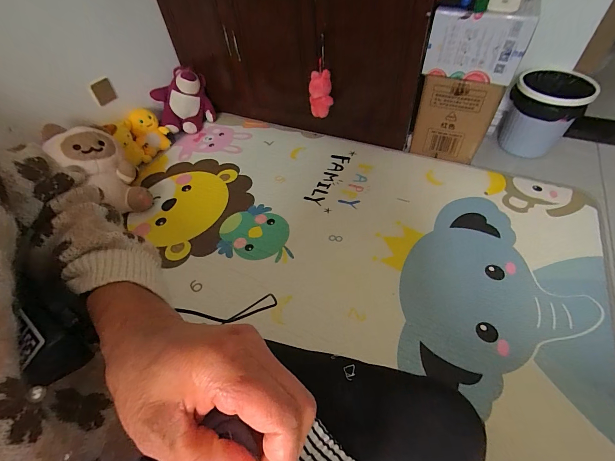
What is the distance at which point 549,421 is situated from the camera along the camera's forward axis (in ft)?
2.210

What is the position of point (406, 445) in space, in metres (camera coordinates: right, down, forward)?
(0.082, 0.179, 0.251)

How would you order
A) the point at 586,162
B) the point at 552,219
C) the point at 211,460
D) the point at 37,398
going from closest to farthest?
the point at 211,460
the point at 37,398
the point at 552,219
the point at 586,162

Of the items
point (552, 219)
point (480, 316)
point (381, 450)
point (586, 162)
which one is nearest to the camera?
point (381, 450)

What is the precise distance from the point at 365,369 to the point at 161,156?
4.455 feet

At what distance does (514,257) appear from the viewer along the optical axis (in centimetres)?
96.1

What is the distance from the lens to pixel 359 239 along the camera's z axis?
1036 millimetres

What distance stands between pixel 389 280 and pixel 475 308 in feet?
0.799

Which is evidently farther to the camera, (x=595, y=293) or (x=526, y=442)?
(x=595, y=293)

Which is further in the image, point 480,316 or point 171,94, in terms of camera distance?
point 171,94

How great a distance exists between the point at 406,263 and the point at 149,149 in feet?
4.004

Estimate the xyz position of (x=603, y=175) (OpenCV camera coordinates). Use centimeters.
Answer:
(107.5, -19.9, 111.1)

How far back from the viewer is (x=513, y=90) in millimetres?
1223

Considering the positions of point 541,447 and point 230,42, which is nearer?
point 541,447

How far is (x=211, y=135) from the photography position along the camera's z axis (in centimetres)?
146.0

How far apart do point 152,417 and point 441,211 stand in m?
1.113

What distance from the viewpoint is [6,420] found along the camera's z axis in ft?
0.444

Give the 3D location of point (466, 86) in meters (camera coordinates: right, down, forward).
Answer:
(0.547, -0.497, 1.051)

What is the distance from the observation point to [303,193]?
1191 mm

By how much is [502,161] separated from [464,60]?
1.547ft

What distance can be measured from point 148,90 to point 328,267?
119.9cm

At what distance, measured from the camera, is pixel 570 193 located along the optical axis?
110.7cm

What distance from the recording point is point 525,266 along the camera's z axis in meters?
0.937
